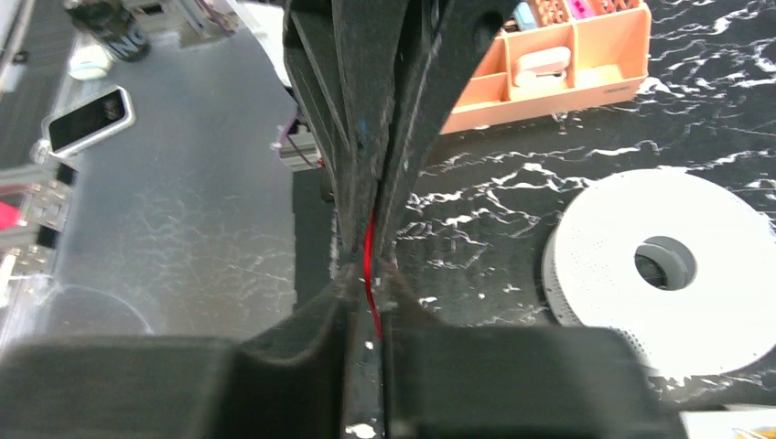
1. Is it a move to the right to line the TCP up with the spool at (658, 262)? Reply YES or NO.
YES.
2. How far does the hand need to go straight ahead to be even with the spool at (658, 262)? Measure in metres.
0.156 metres.
